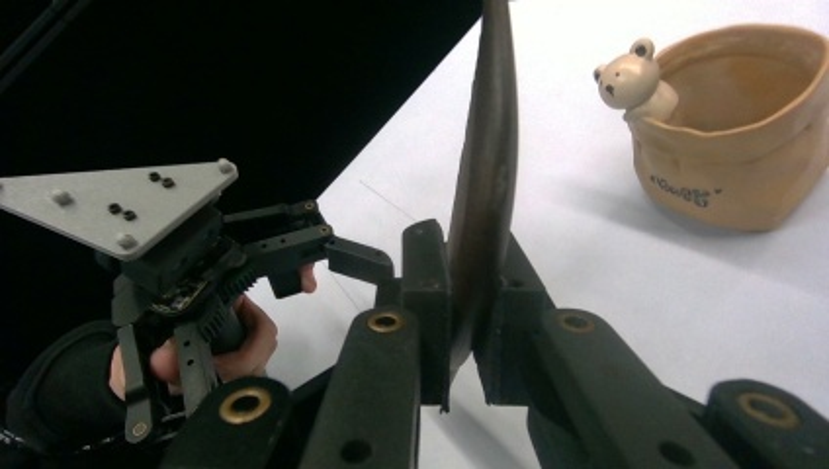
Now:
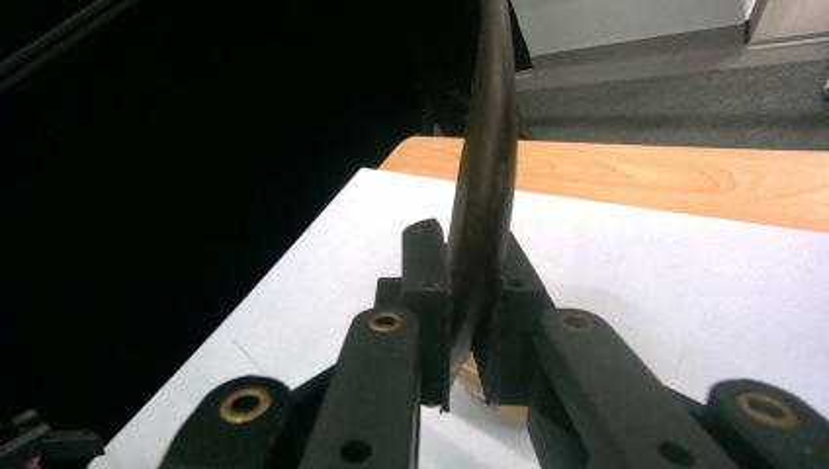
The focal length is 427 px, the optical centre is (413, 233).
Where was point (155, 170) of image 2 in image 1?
[272, 39]
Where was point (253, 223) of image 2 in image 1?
[365, 100]
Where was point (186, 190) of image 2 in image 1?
[302, 61]
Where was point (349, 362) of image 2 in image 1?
on the gripper
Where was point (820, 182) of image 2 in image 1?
out of view
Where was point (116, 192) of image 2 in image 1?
[239, 60]
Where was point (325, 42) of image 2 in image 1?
out of view
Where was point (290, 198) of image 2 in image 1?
[401, 74]
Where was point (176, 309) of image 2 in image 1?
[296, 182]
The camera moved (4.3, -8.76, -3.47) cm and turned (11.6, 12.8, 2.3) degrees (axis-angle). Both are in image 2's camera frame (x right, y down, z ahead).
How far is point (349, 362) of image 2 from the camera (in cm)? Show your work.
Match in image 1: it moves with the camera, so can't triangulate
Depth ≈ 6.2 cm
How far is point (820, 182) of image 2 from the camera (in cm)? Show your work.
Match in image 1: out of view, so can't triangulate
Depth ≈ 31.9 cm
